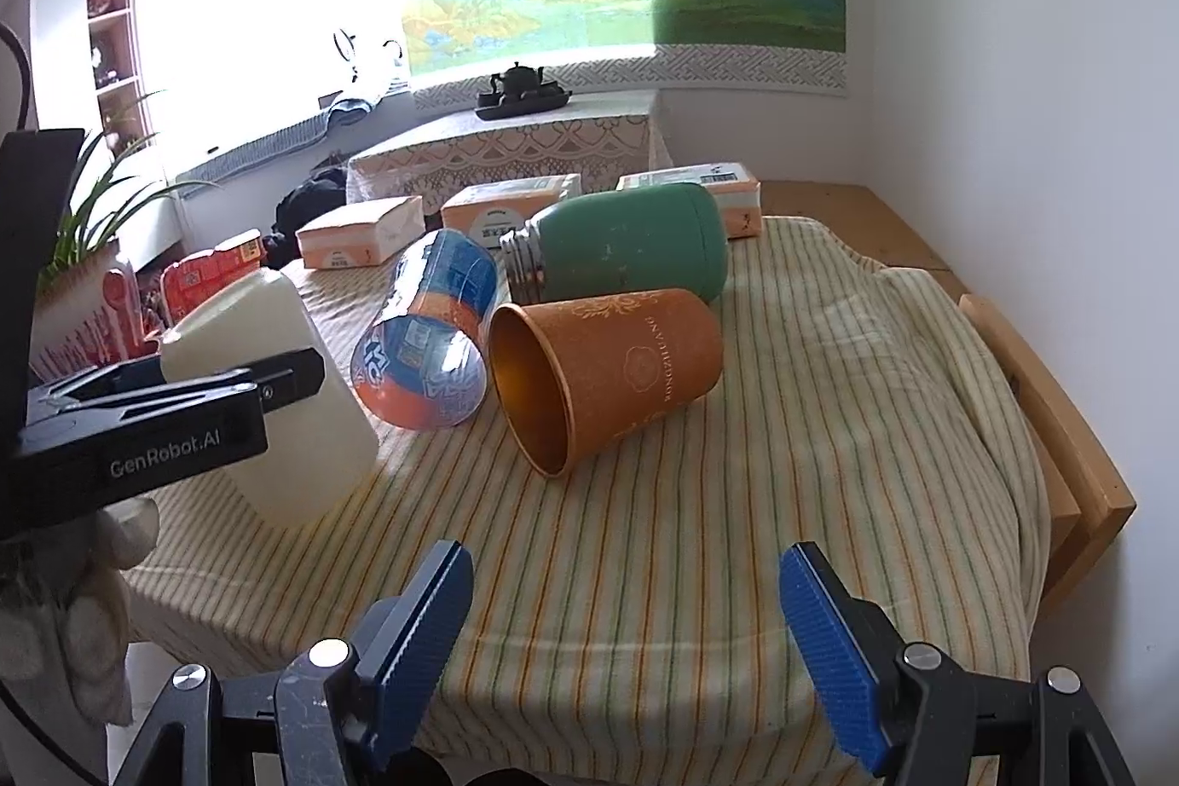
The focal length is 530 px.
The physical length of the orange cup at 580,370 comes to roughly 4 inches.
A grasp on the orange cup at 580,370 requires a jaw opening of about 2 inches.
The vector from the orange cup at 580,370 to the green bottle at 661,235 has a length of 5 inches.
